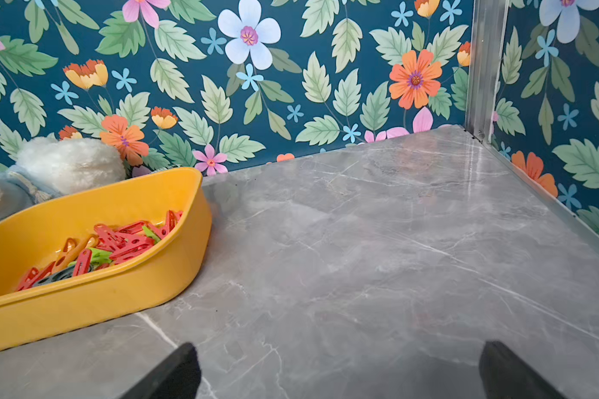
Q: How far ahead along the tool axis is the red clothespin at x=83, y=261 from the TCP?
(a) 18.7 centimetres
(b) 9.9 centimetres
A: a
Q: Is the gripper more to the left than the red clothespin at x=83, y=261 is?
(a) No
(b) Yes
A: a
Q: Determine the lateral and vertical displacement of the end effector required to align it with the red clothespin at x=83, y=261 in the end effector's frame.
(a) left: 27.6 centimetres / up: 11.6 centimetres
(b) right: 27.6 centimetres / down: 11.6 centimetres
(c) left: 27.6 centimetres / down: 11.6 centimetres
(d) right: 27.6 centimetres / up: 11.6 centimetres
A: c
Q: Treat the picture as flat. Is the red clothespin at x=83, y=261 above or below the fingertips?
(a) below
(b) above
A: b
